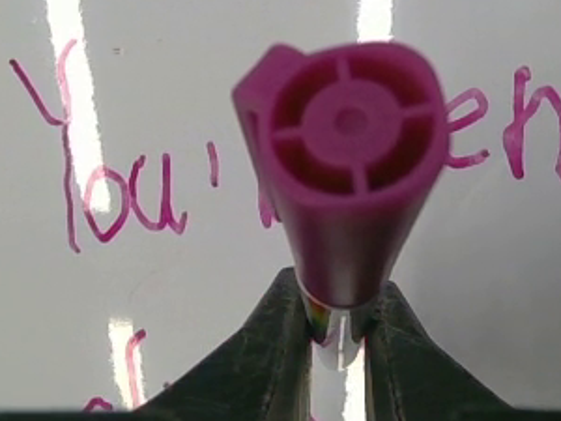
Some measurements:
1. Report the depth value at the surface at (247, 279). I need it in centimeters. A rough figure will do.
22 cm
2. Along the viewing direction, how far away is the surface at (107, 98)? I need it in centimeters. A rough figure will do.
23 cm
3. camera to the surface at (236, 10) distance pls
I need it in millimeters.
207 mm
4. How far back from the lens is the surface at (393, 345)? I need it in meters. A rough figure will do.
0.10 m
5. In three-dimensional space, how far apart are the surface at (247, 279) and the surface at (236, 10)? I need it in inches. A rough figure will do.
3 in
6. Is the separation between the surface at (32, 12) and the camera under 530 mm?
yes
